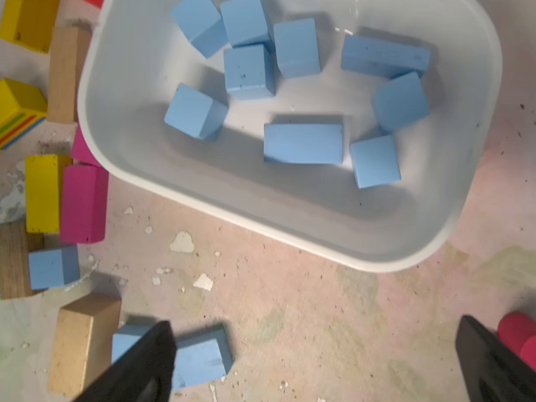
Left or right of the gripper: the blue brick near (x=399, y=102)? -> Right.
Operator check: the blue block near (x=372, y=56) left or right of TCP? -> Right, I think.
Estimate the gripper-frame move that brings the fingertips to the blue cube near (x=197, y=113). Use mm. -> Go 84 mm to the left, 21 mm up and 147 mm forward.
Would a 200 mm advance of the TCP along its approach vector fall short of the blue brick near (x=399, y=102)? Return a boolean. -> false
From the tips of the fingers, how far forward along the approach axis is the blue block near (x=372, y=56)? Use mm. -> Still 154 mm.
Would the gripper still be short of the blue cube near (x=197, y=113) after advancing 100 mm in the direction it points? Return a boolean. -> true
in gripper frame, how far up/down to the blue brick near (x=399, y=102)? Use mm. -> Shift 31 mm up.
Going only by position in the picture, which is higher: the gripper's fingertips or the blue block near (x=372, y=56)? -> The blue block near (x=372, y=56) is higher in the picture.
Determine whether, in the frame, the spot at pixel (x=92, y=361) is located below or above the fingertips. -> The spot at pixel (x=92, y=361) appears below the fingertips in the frame.
